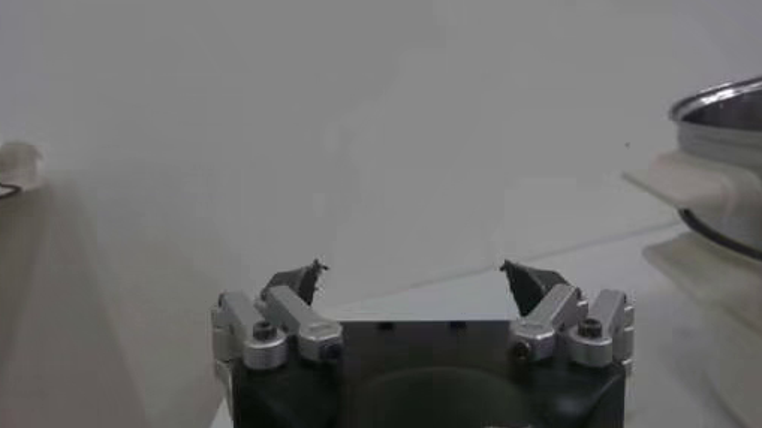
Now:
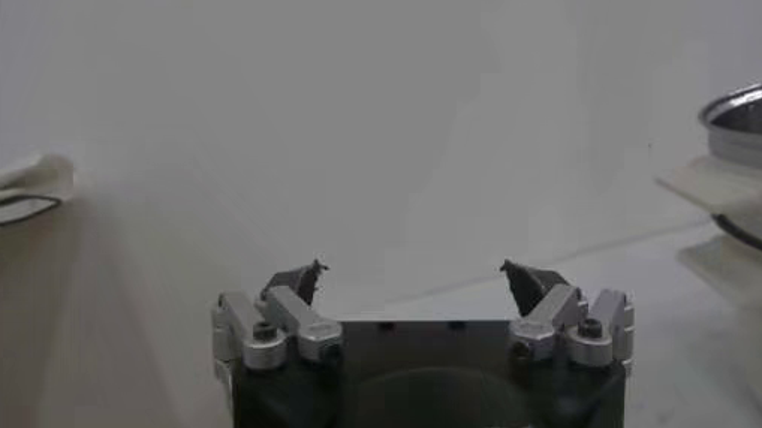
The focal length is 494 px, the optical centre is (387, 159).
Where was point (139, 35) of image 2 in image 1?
[108, 19]
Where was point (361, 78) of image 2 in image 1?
[337, 70]
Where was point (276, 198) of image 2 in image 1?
[247, 190]
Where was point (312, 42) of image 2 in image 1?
[287, 32]
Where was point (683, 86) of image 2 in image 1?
[659, 86]
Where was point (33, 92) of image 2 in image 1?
out of view
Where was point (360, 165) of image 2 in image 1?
[334, 158]
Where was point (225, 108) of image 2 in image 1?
[196, 97]
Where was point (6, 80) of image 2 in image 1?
out of view
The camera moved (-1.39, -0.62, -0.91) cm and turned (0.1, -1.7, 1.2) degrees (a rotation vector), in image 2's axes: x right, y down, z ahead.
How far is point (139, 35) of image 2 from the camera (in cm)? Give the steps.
In image 1: (108, 19)
Lens distortion: small
Without the rotation = (108, 19) rotated by (-0.1, 1.7, -1.2) degrees = (124, 28)
Shift in x = 124 − 139 = -15 px
Pixels from centre = 124 − 387 = -263 px
Depth = (focal length × move right − pixels from centre × move ahead) / shift = (494 × (-1.39) − (-263) × (-0.91)) / (-15) = (-686.66 − 239.33) / (-15) = -925.99 / (-15) = 61.7 cm
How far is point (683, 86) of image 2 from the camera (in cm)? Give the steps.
In image 1: (659, 86)
Lens distortion: small
Without the rotation = (659, 86) rotated by (-0.1, 1.7, -1.2) degrees = (677, 80)
Shift in x = 677 − 683 = -6 px, too small to triangulate
Depth by eye ≈ 65.6 cm
